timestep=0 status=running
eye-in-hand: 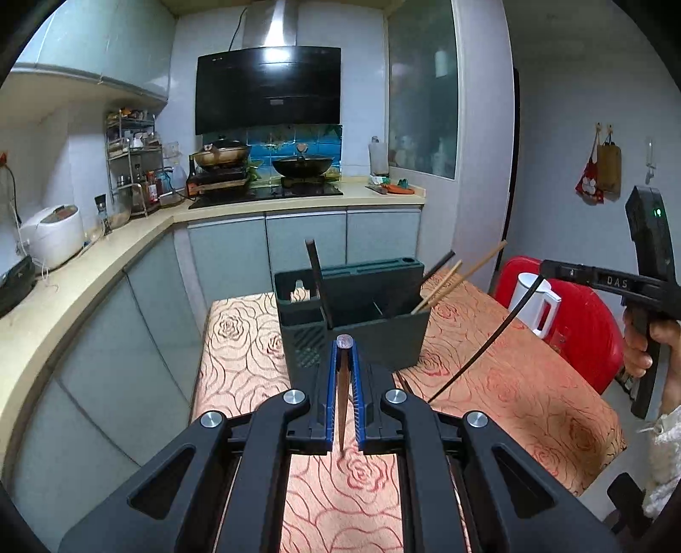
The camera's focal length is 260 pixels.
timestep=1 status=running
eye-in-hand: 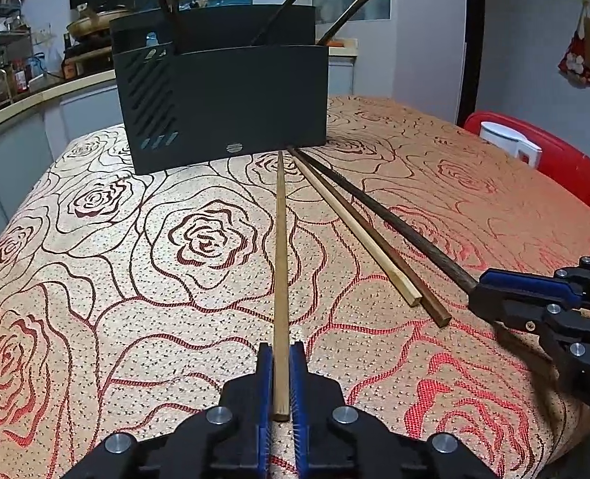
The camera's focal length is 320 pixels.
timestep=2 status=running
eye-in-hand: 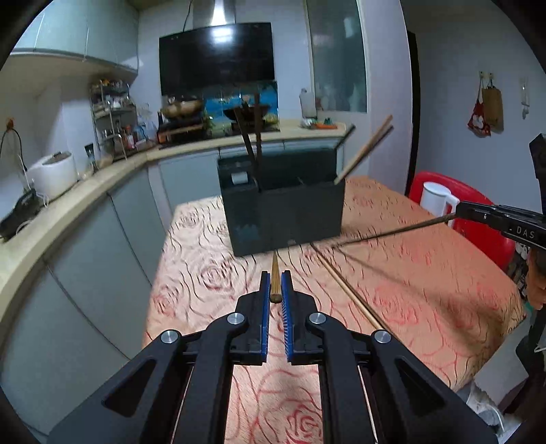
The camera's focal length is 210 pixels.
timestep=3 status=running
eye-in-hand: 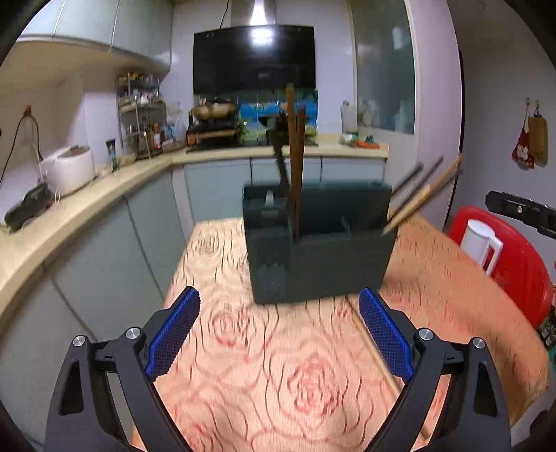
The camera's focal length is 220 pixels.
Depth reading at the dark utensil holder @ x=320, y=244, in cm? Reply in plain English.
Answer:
Approximately 26.0 cm.
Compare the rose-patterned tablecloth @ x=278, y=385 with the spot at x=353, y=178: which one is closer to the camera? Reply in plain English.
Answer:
Pretty sure it's the rose-patterned tablecloth @ x=278, y=385.
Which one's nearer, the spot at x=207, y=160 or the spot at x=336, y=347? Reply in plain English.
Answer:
That's the spot at x=336, y=347.
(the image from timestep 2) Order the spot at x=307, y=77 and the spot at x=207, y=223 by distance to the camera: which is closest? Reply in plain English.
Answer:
The spot at x=207, y=223, it seems.
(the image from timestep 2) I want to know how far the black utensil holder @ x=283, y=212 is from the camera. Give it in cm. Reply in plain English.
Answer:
34.0 cm from the camera.
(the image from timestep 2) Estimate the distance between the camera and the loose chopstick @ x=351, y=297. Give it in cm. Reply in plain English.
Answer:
Its depth is about 27.1 cm.
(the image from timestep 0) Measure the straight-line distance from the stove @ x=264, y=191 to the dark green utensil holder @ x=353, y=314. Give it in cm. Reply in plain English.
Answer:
It comes to 108.5 cm.
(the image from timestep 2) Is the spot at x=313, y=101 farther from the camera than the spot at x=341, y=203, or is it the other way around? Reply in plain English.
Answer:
It's the spot at x=313, y=101.
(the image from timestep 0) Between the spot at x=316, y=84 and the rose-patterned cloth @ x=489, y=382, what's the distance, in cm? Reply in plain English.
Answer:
The distance is about 157.8 cm.
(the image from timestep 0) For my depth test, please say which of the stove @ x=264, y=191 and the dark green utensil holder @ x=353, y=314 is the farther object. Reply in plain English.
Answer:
The stove.
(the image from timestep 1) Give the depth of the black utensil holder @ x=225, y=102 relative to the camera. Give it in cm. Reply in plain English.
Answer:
The depth is 28.5 cm.
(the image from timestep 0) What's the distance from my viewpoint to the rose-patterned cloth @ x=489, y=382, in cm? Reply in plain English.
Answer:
36.1 cm from the camera.
